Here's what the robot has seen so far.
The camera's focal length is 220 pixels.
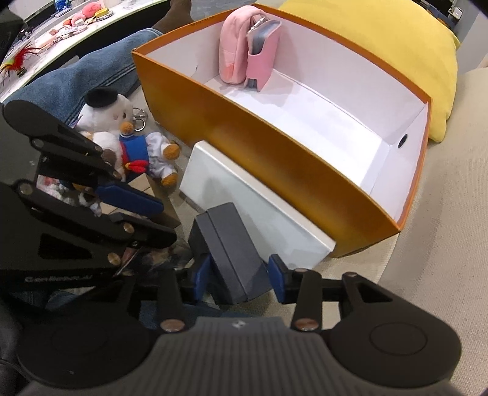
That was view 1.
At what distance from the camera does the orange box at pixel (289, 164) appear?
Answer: 6.1 inches
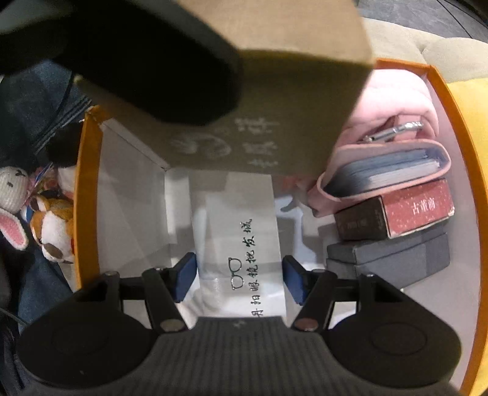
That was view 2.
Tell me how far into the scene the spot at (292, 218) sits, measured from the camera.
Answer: 7.6 inches
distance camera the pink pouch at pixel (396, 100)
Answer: 3.3 inches
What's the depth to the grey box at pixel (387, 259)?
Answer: 4.4 inches
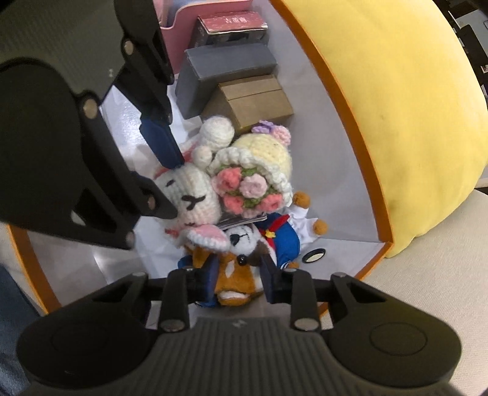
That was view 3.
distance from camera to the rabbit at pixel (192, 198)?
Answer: 5.7 inches
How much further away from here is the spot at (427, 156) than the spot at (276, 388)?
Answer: 6.7 inches
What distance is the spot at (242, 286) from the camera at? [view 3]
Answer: 6.0 inches
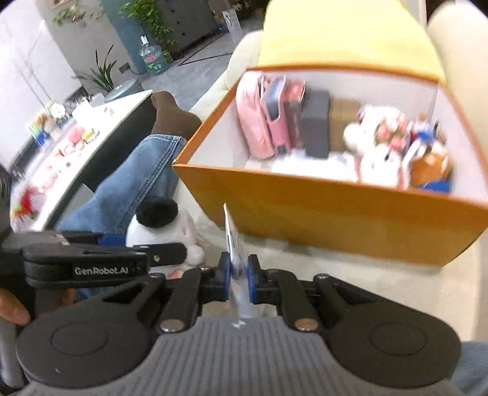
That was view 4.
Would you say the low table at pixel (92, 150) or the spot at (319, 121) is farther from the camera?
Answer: The low table at pixel (92, 150)
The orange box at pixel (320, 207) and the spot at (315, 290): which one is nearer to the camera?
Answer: The spot at (315, 290)
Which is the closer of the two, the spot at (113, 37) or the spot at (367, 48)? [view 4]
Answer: The spot at (367, 48)
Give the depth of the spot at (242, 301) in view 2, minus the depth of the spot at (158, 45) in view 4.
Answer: -67.2 inches
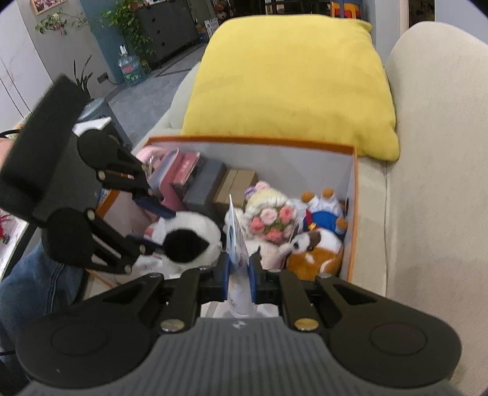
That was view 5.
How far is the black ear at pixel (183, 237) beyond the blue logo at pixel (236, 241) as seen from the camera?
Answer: 4.7 inches
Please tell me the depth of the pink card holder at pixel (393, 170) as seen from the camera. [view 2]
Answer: 4.0 inches
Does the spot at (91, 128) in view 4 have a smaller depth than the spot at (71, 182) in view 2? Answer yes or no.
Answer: No
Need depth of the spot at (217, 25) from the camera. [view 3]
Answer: 5.6 inches
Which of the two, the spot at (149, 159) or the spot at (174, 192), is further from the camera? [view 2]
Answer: The spot at (174, 192)
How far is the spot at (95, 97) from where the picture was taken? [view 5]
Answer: 66.8 inches
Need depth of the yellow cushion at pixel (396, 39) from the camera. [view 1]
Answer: 10.1 inches
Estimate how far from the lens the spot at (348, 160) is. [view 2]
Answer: 4.2 inches
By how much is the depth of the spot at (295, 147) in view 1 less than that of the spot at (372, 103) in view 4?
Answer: 4.9 inches
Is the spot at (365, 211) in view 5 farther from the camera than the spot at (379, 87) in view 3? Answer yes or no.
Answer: Yes
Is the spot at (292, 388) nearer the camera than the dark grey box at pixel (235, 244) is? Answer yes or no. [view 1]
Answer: Yes
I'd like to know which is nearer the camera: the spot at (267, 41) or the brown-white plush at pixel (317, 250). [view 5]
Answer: The brown-white plush at pixel (317, 250)
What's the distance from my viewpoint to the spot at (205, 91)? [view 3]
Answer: 6.9 inches
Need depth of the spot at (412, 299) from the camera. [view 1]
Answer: 6.2 inches
